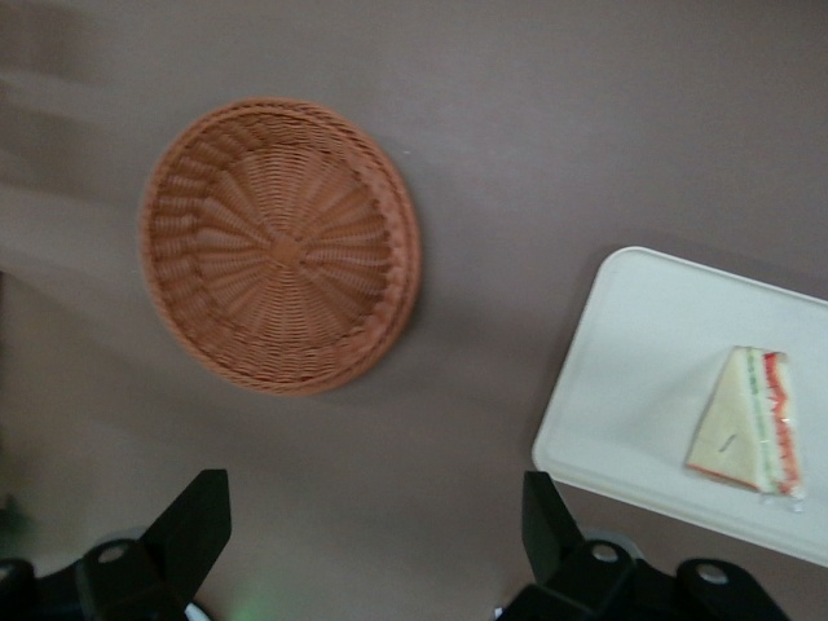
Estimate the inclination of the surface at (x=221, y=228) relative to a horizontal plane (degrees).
2 degrees.
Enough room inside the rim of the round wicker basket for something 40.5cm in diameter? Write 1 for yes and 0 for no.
0
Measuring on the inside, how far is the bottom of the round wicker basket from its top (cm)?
4.6cm.
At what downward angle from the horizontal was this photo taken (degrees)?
76 degrees.
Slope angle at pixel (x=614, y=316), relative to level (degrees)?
1 degree.
